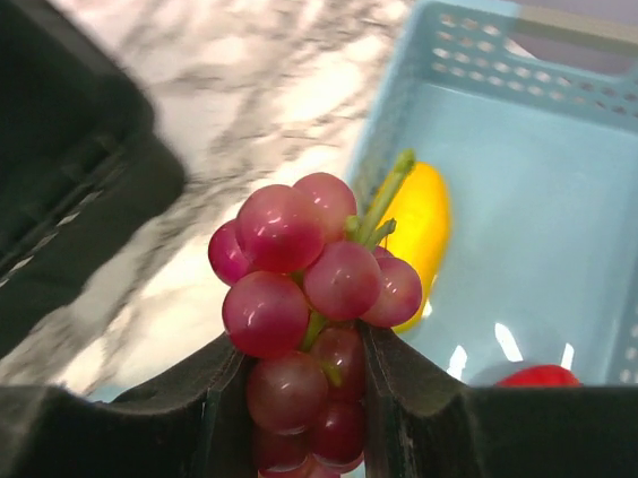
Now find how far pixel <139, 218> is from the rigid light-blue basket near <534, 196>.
They're about 11.9 in apart.

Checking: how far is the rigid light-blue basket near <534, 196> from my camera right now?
I'd say 12.8 in.

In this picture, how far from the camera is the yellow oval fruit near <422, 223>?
10.9 in or so.

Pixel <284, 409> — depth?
Around 4.0 in.

